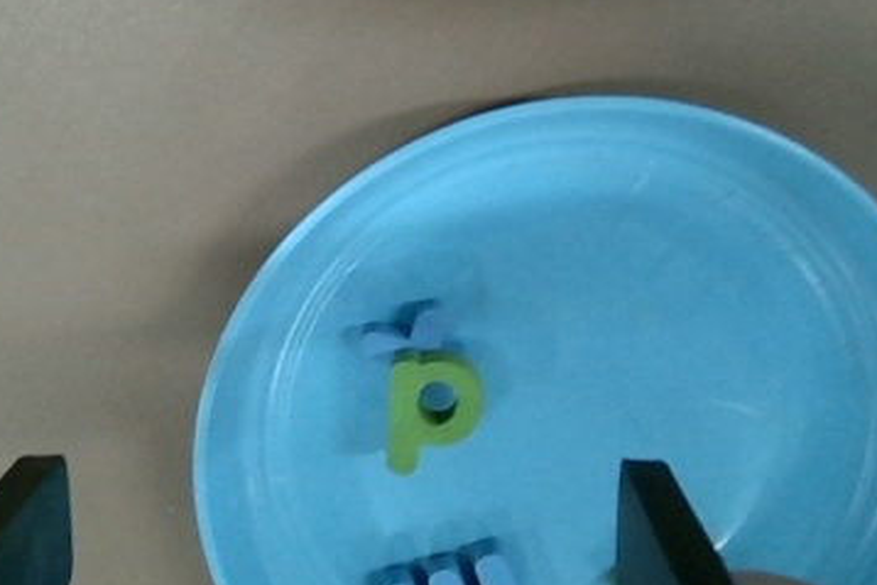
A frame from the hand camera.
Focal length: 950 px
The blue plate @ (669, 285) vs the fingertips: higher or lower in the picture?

In the picture, the blue plate @ (669, 285) appears higher than the fingertips.

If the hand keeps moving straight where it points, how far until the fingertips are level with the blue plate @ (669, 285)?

Estimated 94 millimetres.

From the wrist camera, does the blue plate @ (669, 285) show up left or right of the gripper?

Right.

